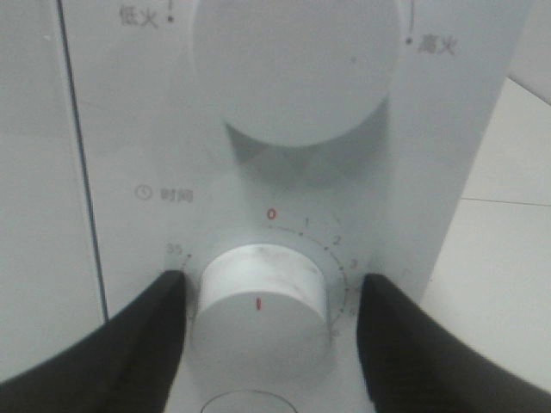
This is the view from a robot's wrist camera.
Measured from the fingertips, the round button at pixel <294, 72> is 6.9 cm away.
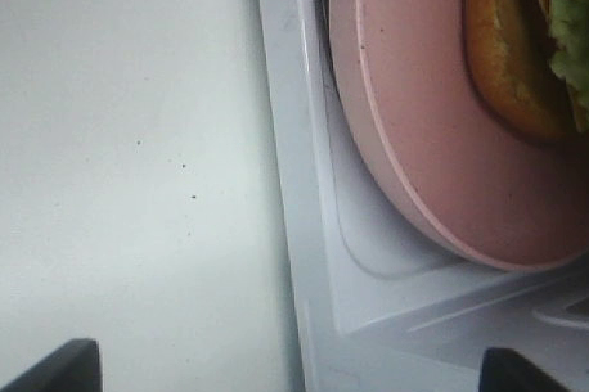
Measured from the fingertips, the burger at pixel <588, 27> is 19.1 cm away.
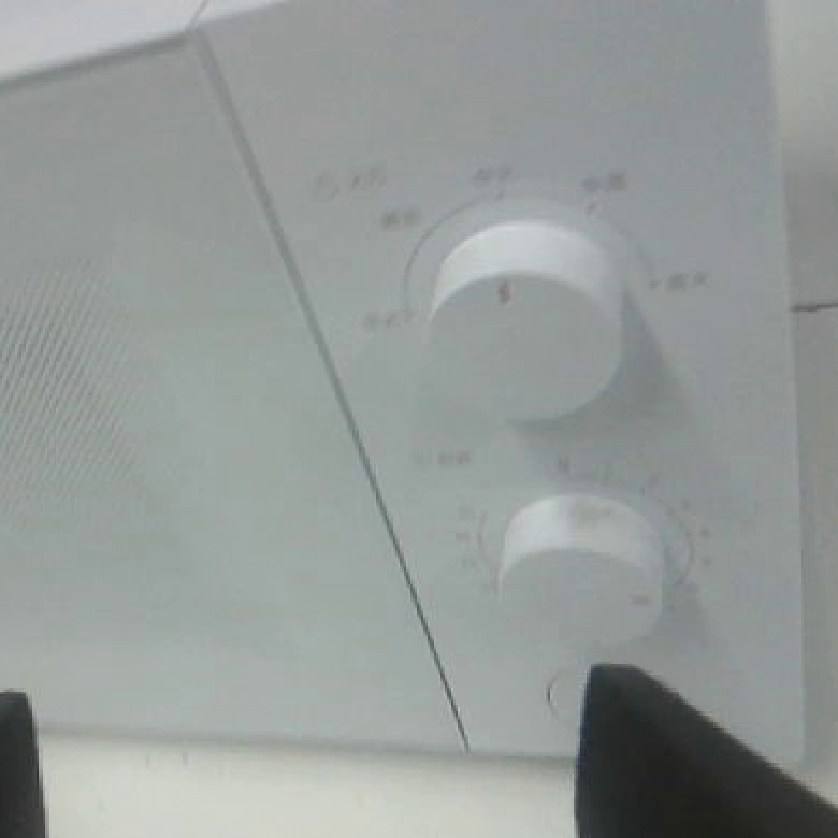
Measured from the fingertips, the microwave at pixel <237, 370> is 12.5 cm away.
